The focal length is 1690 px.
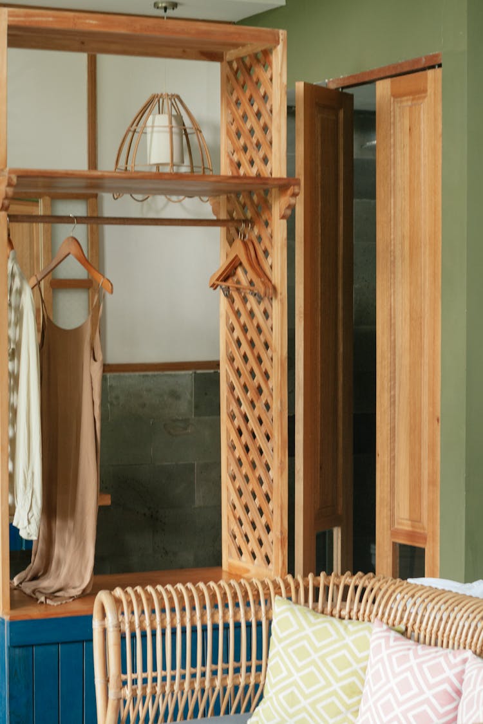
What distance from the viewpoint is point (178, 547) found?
9.69 metres

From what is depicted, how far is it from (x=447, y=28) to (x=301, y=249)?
119cm

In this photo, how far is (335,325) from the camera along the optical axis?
309 inches

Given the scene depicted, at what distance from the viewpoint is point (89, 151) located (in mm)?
9079

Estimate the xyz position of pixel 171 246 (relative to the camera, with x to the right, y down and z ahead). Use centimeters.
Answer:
(-40, -66, 958)

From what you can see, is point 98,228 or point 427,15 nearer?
point 427,15

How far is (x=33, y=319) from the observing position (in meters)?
5.75

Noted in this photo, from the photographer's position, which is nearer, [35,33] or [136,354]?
[35,33]

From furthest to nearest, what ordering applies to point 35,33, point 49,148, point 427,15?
point 49,148, point 427,15, point 35,33

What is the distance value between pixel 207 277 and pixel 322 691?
5704 millimetres

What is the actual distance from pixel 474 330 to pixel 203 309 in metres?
3.48

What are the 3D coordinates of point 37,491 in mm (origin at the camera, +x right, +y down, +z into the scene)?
(-694, 439, 5719)

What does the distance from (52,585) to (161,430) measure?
11.7 ft

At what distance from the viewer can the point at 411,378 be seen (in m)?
6.97

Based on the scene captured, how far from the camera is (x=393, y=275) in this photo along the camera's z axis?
7.09 metres

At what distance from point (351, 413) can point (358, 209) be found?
2.72 meters

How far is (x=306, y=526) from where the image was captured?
737cm

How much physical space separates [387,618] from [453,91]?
2.62 metres

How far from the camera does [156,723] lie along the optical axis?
5.20m

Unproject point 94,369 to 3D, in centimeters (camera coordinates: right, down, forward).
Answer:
(-52, 3, 600)

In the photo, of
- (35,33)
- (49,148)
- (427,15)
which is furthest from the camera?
(49,148)

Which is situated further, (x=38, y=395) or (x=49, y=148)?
(x=49, y=148)

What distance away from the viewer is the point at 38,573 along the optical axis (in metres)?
6.18
